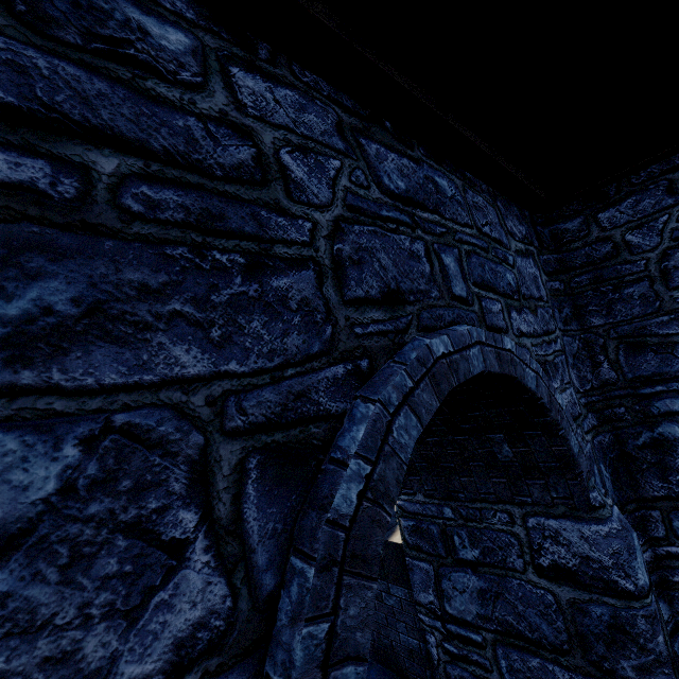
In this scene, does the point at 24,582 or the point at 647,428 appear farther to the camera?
the point at 647,428

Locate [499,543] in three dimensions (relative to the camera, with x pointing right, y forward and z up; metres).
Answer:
(1.60, 3.40, -2.04)

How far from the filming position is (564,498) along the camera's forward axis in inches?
116

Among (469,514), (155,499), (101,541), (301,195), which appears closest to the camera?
(101,541)

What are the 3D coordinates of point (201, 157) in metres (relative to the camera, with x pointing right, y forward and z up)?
(-0.49, 1.21, 0.65)

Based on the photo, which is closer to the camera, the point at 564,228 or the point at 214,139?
the point at 214,139

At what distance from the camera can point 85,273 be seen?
887mm

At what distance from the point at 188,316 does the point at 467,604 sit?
4354 millimetres

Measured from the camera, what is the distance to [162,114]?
3.78ft

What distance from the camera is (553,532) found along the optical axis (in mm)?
3045

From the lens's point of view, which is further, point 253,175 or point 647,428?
point 647,428

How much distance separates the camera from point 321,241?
5.01 feet

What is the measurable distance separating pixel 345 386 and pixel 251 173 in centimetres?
93

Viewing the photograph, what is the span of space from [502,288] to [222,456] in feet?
8.87

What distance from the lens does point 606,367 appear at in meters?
3.95

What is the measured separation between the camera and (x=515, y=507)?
3.27m

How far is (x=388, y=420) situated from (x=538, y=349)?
243 cm

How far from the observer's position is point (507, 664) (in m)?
3.39

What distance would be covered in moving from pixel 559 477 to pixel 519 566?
104 cm

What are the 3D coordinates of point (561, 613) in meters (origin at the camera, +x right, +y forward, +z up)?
(1.98, 3.03, -2.45)

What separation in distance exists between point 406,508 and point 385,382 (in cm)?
339

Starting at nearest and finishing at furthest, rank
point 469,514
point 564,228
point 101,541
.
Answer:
point 101,541 → point 469,514 → point 564,228

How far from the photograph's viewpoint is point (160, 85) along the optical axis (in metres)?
1.17
